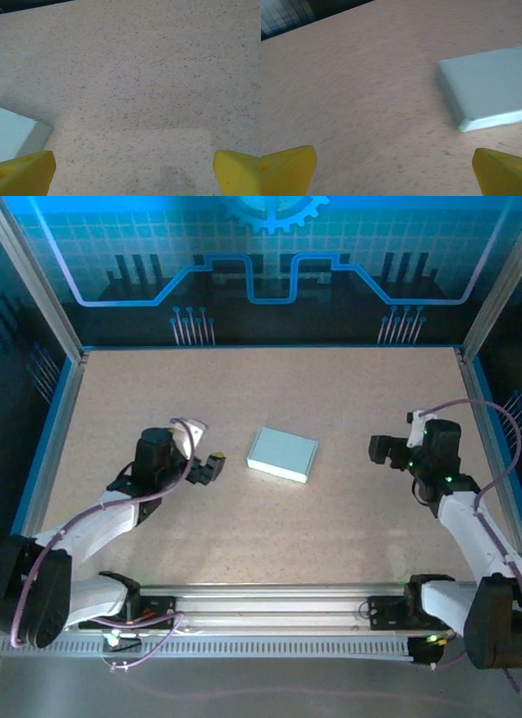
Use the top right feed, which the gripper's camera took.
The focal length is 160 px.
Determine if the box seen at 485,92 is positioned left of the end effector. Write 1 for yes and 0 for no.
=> 0
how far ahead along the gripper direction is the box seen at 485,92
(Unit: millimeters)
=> 118 mm
